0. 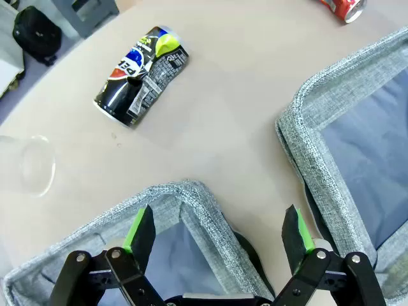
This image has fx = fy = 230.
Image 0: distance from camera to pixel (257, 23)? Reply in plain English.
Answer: Approximately 9.9 inches.
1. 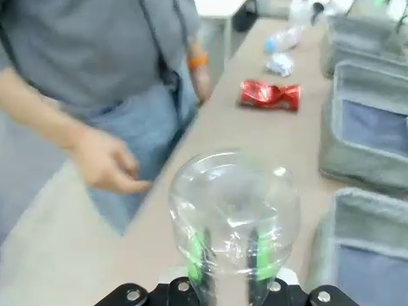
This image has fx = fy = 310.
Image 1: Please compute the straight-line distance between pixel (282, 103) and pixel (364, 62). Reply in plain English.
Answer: Around 10.0 inches, point to point.
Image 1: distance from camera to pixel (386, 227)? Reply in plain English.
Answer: 14.8 inches from the camera.
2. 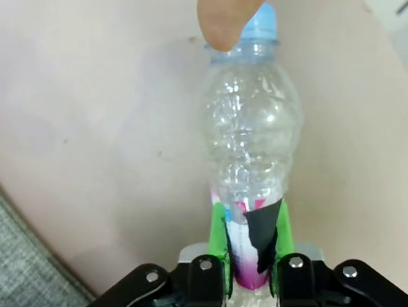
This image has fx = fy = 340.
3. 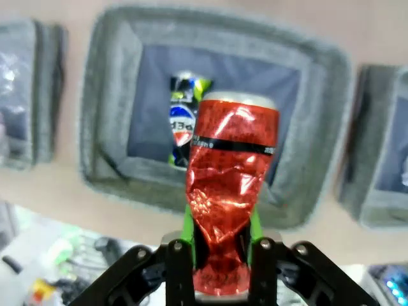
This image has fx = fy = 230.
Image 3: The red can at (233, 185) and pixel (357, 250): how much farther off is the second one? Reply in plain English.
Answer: 9.0 inches, approximately.
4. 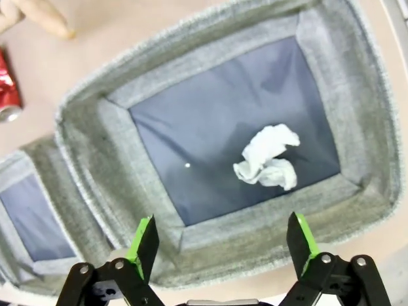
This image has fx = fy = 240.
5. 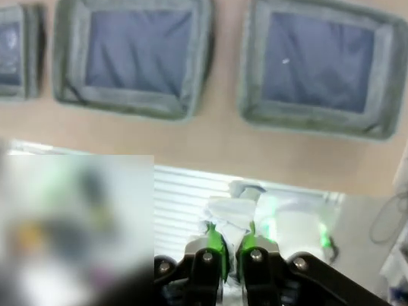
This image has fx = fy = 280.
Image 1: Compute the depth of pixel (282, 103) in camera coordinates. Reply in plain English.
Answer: It's 24.6 inches away.
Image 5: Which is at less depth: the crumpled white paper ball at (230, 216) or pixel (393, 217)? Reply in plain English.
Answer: The crumpled white paper ball at (230, 216), it seems.
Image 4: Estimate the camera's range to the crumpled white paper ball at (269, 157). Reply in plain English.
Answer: 8.9 inches from the camera.
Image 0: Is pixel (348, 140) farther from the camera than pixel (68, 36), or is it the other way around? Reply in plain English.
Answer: I think pixel (68, 36).
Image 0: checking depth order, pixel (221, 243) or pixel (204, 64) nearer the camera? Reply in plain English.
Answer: I'd say pixel (221, 243).
